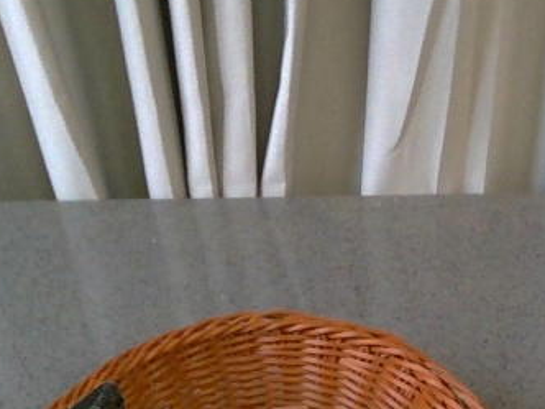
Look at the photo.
Query: Find which of point (325, 339) and point (245, 153) lies farther from the camera.
Result: Point (245, 153).
Query: Measure point (245, 153) to point (174, 78), straight line.
Result: 9.4 cm.
Query: What distance is point (153, 237) from the camera at?
Result: 60.3 cm.
